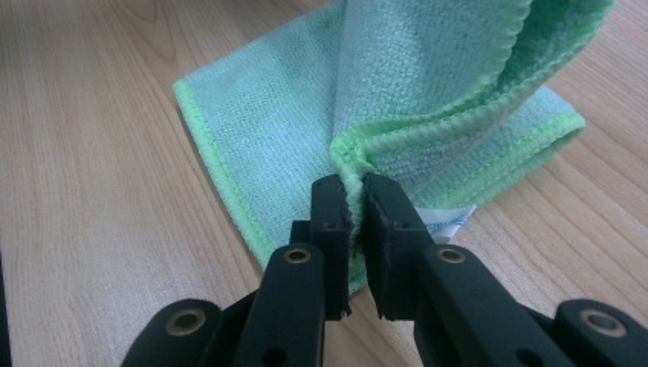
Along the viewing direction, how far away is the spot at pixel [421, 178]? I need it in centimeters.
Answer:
10.0 cm
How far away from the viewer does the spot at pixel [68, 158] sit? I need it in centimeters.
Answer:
15.5 cm
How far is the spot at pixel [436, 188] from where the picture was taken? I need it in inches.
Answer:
4.0 in
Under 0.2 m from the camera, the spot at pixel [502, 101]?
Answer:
Yes
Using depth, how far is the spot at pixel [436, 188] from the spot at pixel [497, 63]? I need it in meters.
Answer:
0.038 m
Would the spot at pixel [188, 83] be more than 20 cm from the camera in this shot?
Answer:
No
